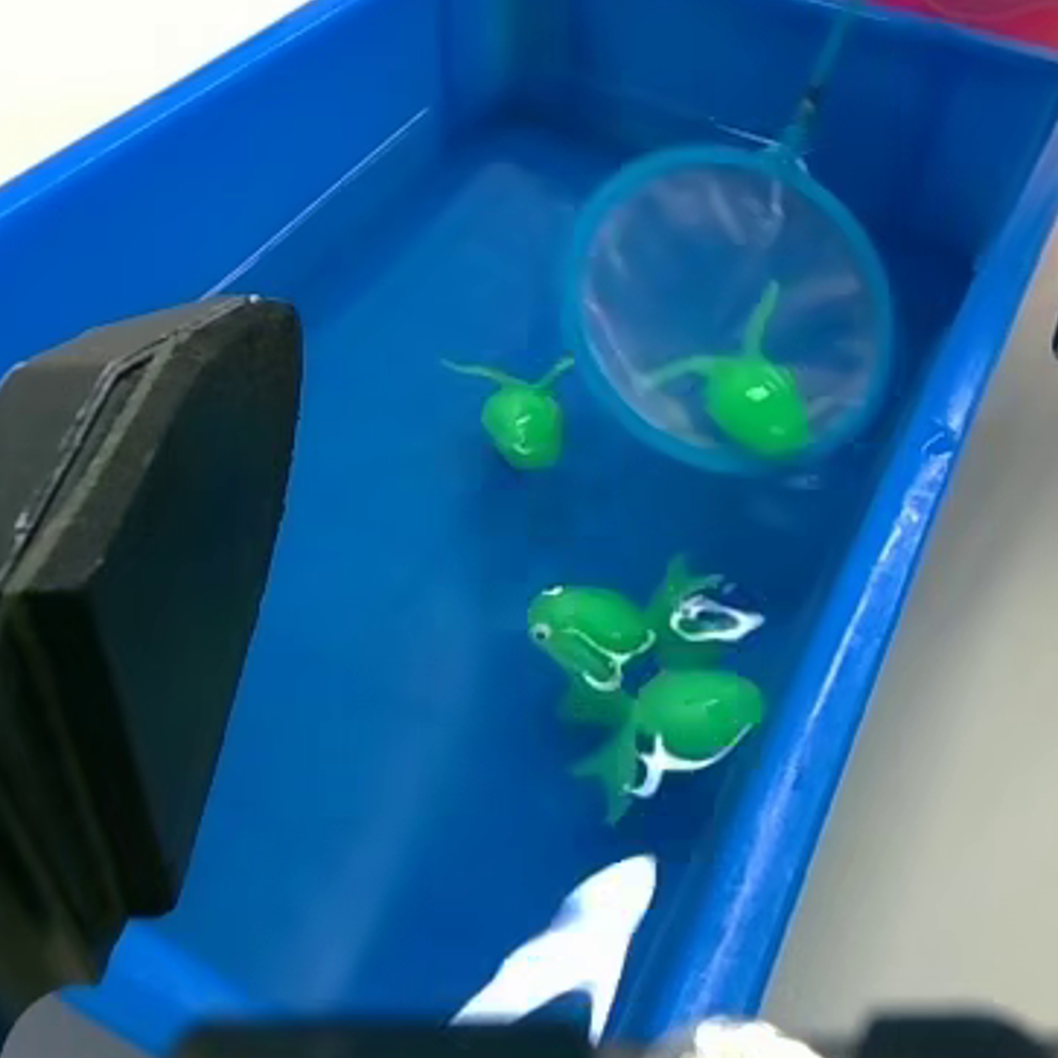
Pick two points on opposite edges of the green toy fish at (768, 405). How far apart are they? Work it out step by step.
True size ≈ 2.6 cm
Endpoints: (730, 355), (803, 450)
Apparent size = √((803 - 730)² + (450 - 355)²) = 120 px
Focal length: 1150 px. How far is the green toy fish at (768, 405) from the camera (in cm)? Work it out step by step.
Distance = focal length · true size / apparent size = 1150 · 2.6 / 120 = 24.9 cm
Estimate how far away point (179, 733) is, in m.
0.07
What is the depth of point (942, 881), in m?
0.20
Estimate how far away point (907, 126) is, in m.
0.30
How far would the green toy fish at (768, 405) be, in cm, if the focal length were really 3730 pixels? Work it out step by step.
Distance = focal length · true size / apparent size = 3730 · 2.6 / 120 = 80.8 cm
